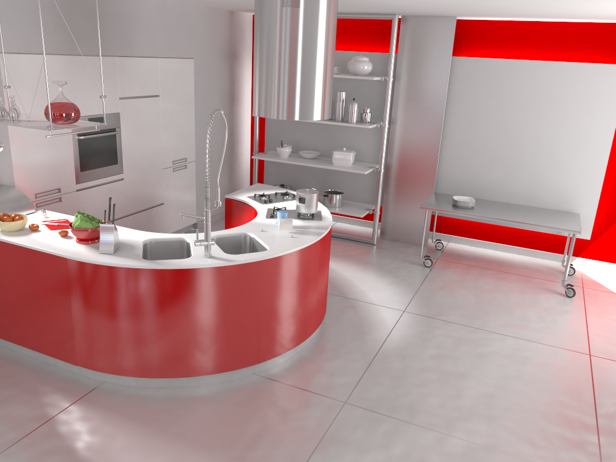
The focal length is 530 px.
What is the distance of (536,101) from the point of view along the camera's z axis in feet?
18.4

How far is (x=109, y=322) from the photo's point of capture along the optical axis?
3352mm

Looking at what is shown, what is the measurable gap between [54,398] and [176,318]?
3.03 feet

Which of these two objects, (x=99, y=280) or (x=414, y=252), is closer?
(x=99, y=280)

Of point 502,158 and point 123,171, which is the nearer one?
point 123,171

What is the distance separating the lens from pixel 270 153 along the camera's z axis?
6.76 meters

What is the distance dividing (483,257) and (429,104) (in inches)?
73.4

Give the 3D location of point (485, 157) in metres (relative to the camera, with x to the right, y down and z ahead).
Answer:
(1.99, -0.82, 5.96)

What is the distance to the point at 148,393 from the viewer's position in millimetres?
3450

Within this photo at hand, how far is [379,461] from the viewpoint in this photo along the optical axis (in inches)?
117

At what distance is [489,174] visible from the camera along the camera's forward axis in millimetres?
5989

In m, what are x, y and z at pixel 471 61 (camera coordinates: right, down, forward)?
(1.77, -1.83, 5.75)

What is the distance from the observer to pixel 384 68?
6159mm

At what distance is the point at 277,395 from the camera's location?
350 centimetres

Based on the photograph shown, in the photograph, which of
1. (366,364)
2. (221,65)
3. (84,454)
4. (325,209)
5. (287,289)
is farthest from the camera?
(221,65)

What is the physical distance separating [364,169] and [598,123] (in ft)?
8.02

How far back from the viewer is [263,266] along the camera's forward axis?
3.46 m

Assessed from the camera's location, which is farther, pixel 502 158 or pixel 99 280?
pixel 502 158

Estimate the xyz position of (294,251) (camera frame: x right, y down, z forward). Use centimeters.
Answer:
(-9, 14, 362)

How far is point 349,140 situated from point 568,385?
12.4 feet

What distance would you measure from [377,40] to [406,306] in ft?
11.0

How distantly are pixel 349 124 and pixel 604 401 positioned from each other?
3.62 metres

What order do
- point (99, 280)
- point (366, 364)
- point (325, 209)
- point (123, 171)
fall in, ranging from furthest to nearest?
1. point (123, 171)
2. point (325, 209)
3. point (366, 364)
4. point (99, 280)
